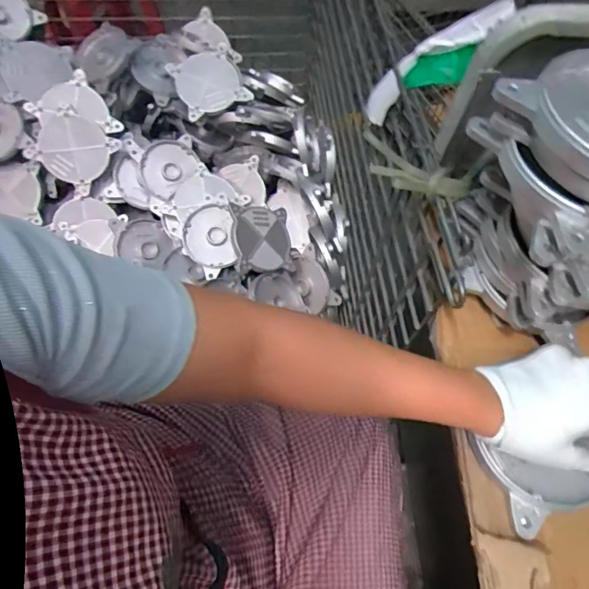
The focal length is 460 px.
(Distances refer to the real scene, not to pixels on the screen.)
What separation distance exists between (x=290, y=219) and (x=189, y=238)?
0.772ft

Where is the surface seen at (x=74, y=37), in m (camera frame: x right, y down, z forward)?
(-0.522, -0.609, 1.087)

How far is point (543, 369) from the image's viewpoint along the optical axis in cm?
41.6

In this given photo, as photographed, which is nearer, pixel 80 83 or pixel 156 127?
pixel 80 83

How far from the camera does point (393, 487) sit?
0.686 metres

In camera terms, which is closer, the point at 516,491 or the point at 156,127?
the point at 516,491

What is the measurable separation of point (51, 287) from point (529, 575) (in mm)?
434

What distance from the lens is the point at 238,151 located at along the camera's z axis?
1.103 metres

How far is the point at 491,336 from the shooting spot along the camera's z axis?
19.46 inches

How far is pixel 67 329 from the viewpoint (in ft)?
0.823

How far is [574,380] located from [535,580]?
172 millimetres

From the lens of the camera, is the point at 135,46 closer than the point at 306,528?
No

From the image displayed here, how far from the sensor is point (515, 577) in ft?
1.274

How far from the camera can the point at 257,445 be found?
0.560 meters

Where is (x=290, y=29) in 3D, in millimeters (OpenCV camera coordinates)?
(-10, -681, 1180)

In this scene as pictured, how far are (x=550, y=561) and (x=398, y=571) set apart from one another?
0.912 feet

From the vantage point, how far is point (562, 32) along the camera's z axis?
399 mm

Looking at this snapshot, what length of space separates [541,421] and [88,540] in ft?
1.169

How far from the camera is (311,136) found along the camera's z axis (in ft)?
3.385

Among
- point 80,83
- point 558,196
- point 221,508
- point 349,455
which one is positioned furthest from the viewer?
point 80,83

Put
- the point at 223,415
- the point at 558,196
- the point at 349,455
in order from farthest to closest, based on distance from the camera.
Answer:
the point at 349,455
the point at 223,415
the point at 558,196

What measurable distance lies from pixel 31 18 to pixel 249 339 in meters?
1.049

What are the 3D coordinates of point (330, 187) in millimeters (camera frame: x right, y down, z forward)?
(80, -238, 1025)
